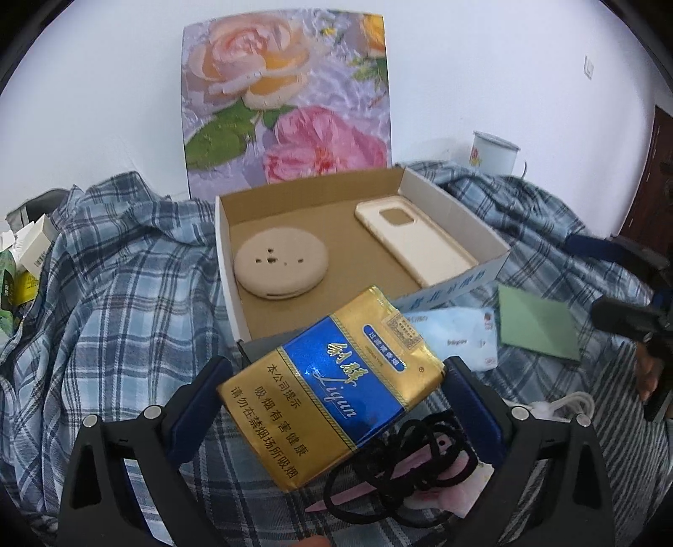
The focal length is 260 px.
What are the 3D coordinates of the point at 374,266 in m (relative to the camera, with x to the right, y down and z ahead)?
(0.034, -0.016, 0.233)

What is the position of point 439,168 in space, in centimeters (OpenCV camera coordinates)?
(16.3, -18.2, 35.7)

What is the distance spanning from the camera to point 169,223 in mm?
231

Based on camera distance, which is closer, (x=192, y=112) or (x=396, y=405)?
(x=396, y=405)

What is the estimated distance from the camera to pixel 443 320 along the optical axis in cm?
14.6

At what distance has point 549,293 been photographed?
215mm

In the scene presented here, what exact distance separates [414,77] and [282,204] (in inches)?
14.87

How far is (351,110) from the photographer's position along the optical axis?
0.30 m

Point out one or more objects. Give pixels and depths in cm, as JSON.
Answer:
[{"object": "cardboard box", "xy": [449, 216], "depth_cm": 26.8}, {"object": "soft cigarette pack", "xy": [332, 379], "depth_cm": 9.7}]

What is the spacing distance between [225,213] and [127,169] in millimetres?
270

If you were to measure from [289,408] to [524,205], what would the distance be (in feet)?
1.68

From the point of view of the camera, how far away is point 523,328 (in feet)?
0.58

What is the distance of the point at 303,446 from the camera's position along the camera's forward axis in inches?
3.26

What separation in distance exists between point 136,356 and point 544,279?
0.41 meters

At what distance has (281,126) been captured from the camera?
0.29 meters

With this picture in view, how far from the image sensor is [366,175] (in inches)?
11.74

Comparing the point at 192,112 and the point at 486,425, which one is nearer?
the point at 486,425
